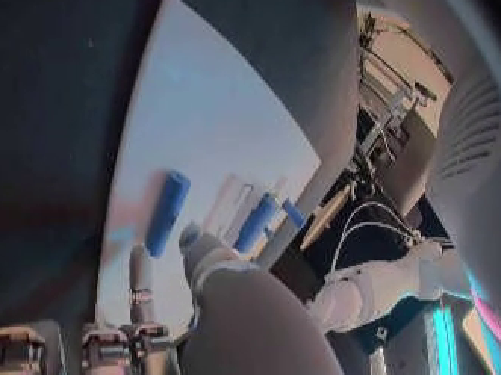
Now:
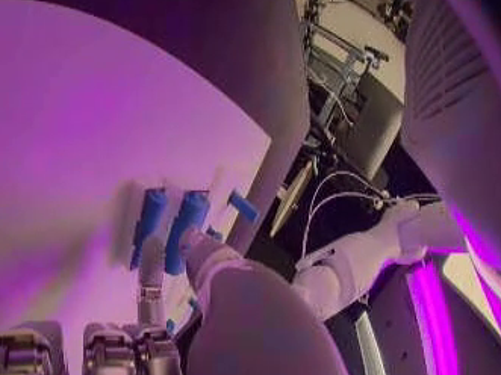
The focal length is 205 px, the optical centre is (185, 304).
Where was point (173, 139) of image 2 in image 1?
[263, 153]
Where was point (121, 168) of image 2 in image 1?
[233, 164]
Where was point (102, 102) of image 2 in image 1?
[239, 119]
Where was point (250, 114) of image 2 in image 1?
[311, 141]
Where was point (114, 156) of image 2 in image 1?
[233, 155]
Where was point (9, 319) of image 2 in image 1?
[135, 245]
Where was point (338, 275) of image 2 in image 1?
[361, 295]
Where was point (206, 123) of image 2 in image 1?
[284, 145]
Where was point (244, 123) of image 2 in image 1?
[305, 148]
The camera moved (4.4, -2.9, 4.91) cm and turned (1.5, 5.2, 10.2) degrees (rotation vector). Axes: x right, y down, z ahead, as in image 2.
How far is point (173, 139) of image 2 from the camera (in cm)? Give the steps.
Same point in image 1: (263, 153)
Lens distortion: too large to triangulate
Depth ≈ 11.7 cm
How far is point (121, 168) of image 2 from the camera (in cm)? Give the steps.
Same point in image 1: (233, 164)
Lens distortion: too large to triangulate
Depth ≈ 10.0 cm
